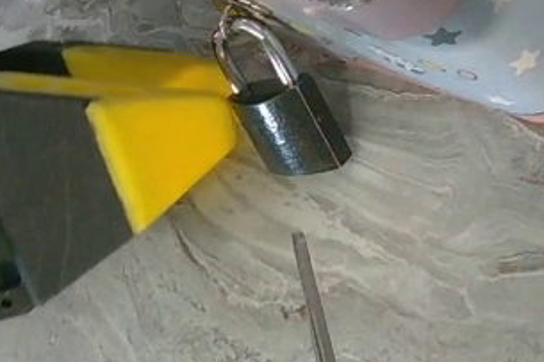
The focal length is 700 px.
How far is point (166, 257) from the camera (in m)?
0.259
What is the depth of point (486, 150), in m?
0.179
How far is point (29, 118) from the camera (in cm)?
16.6
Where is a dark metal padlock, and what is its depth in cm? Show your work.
Pixel: (284, 115)
Edge pixels: (237, 116), (311, 76)
Size in the image = √((311 − 237)² + (116 − 76)²) = 84 px
True size ≈ 2.4 cm
Depth = focal length × true size ÷ size in the image = 700 × 2.4 ÷ 84 = 20.0 cm
